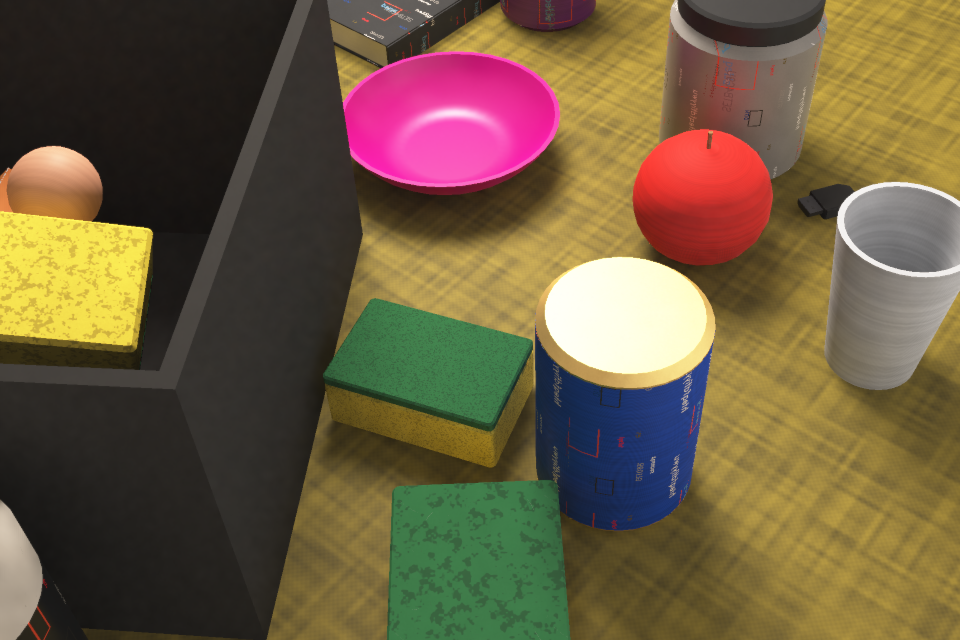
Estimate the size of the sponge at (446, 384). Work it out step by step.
True span ≈ 9.5 cm
Edge pixels: (337, 351), (522, 407)
Apparent span = √((522 - 337)² + (407 - 351)²) = 193 px
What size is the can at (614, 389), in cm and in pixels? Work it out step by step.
True span ≈ 12.5 cm
Edge pixels: (593, 527), (635, 258)
Apparent span = √((635 - 593)² + (527 - 258)²) = 272 px
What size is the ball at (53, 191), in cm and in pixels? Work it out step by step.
True span ≈ 3.1 cm
Edge pixels: (51, 216), (59, 147)
Apparent span = √((59 - 51)² + (216 - 147)²) = 69 px
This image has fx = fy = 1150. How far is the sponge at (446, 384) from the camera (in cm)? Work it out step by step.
Depth = focal length · true span / apparent span = 1150 · 9.5 / 193 = 56.6 cm
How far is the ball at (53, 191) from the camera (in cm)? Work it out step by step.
Depth = focal length · true span / apparent span = 1150 · 3.1 / 69 = 51.7 cm
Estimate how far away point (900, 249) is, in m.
0.571
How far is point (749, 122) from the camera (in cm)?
64.8
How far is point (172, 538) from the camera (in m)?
0.441
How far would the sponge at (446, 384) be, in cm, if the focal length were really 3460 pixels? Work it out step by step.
Depth = focal length · true span / apparent span = 3460 · 9.5 / 193 = 170.3 cm
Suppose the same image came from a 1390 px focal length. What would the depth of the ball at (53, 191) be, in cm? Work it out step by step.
Depth = focal length · true span / apparent span = 1390 · 3.1 / 69 = 62.4 cm
